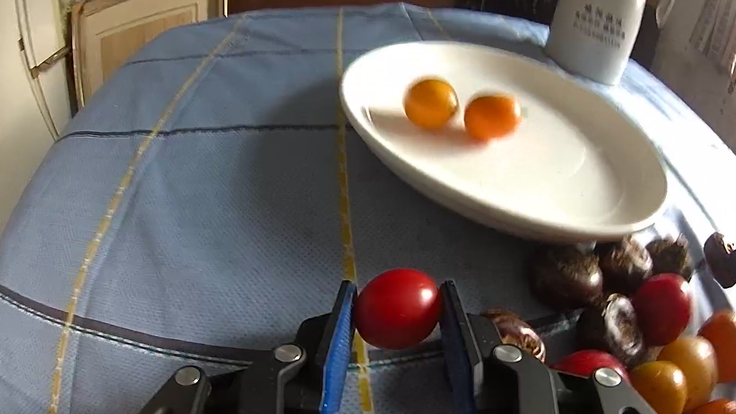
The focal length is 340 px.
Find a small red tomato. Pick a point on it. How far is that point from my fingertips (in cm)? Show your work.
Where the fingertips would meet: at (396, 296), depth ≈ 13.1 cm
Small red tomato: at (396, 311), depth ≈ 10.5 cm
Forward = object depth − fingertip depth = 10.5 − 13.1 = -2.6 cm
Right of the fingertips ≈ 0.0 cm
Down from the fingertips ≈ -0.2 cm
Total distance = √(forward² + right² + down²) = √((-2.6)² + 0.0² + (-0.2)²) = 2.6 cm
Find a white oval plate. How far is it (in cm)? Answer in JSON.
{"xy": [577, 173], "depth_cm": 22.1}
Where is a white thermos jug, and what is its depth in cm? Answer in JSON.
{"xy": [598, 12], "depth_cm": 34.8}
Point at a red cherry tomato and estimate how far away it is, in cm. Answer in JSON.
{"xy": [583, 362], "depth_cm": 10.1}
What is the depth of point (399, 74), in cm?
26.9
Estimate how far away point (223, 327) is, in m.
0.126
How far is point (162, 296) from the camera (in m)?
0.129
